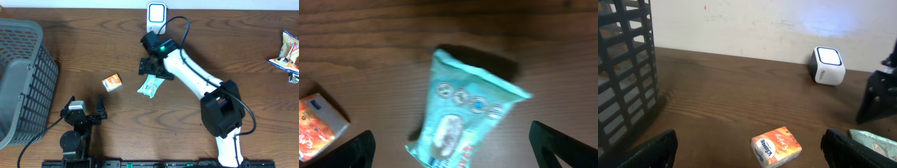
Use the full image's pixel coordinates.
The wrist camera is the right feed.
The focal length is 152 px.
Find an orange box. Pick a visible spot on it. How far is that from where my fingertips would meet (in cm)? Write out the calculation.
Where the fingertips would meet: pixel (747, 137), depth ≈ 9.5 cm
Orange box: pixel (776, 146), depth ≈ 24.1 cm
Forward = object depth - fingertip depth = 24.1 - 9.5 = 14.6 cm
Right of the fingertips ≈ 4.6 cm
Down from the fingertips ≈ 6.5 cm
Total distance = √(forward² + right² + down²) = √(14.6² + 4.6² + 6.5²) = 16.6 cm
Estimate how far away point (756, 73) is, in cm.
50.5
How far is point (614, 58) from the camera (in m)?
0.176
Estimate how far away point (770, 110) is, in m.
0.358
